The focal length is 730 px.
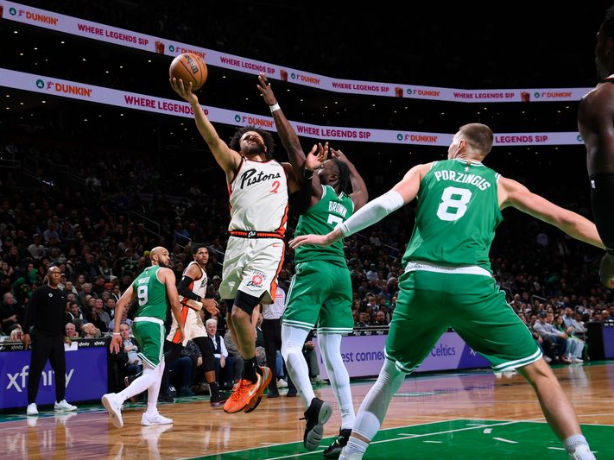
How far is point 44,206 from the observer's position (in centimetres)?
1916

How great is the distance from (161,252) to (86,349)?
129 inches

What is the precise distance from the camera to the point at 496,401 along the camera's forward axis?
9782mm

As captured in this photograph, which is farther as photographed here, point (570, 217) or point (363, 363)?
point (363, 363)

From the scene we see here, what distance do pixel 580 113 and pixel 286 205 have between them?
3.27m

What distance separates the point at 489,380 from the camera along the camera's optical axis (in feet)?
47.8

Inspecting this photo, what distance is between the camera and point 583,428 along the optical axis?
6.74 m

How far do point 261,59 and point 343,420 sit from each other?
25591mm

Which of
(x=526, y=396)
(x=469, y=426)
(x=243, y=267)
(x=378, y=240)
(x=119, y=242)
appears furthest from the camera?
(x=378, y=240)

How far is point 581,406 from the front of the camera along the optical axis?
8.64 meters

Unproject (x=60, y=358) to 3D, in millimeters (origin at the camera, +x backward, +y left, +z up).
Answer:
(-10681, 3605, -1878)

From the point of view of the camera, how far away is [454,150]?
4348 millimetres

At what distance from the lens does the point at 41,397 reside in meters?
11.3

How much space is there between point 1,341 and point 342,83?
22.8 meters

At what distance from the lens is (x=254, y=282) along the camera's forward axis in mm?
5793

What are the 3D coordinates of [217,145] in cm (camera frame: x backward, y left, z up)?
(-565, 69, 65)

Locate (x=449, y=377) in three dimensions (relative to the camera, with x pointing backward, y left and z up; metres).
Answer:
(-15.78, -3.09, -3.20)

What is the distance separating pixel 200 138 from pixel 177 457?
90.8ft

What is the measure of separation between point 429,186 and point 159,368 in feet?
18.7

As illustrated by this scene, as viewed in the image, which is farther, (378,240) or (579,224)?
(378,240)

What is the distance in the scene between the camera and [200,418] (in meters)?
9.16

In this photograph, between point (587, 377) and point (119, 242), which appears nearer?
point (587, 377)

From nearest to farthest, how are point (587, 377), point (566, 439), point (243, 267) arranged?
point (566, 439) → point (243, 267) → point (587, 377)
